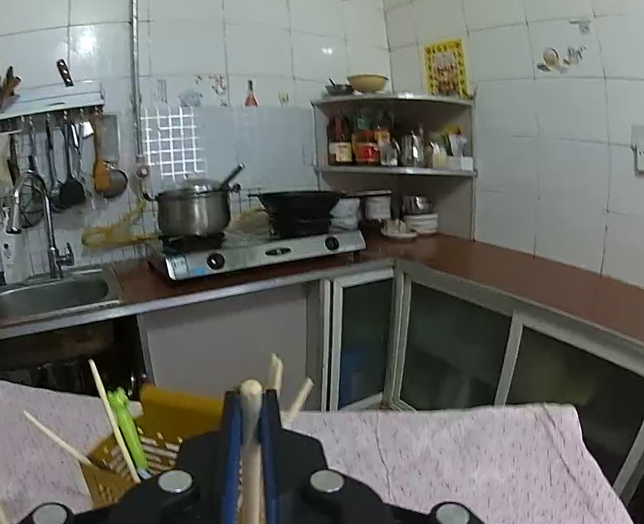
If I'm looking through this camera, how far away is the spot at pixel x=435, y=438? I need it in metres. 0.513 metres
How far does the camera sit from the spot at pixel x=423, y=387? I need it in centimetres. 151.1 centimetres
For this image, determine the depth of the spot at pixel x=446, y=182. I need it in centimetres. 192.4 centimetres
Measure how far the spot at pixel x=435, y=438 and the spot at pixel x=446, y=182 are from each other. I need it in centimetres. 161.2 centimetres
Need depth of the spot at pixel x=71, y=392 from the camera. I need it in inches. 45.8 inches
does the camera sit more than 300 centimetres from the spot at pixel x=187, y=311 nope
